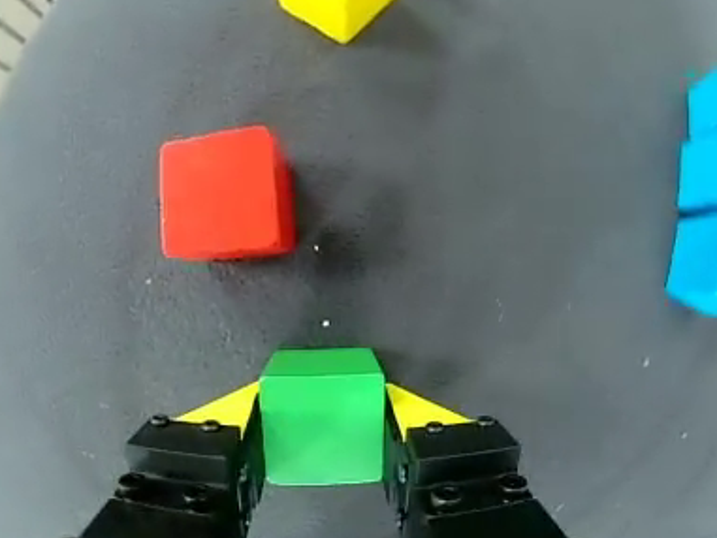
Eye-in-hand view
Is point 189,157 nearer the camera than point 663,294, or is it the reverse?
I'd say point 189,157.
Is point 512,407 nearer the camera than the green cube at pixel 322,444, or is it the reverse?
I'd say the green cube at pixel 322,444.
Is point 226,307 nearer the camera than the red cube at pixel 226,192, or is it the reverse?
I'd say the red cube at pixel 226,192.
